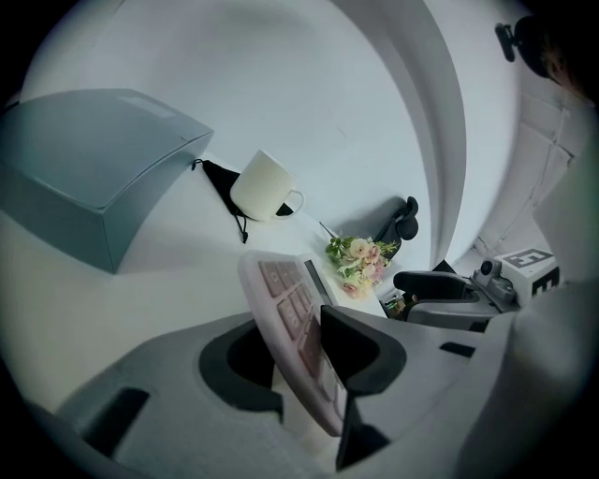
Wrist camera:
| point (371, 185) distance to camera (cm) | 54.7 |
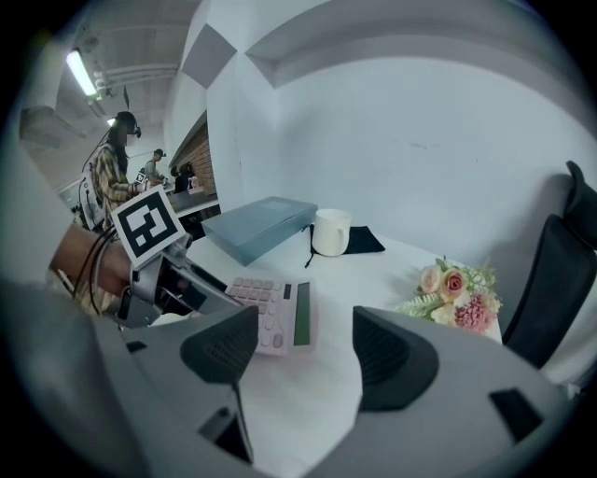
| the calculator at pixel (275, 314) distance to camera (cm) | 18.2 |
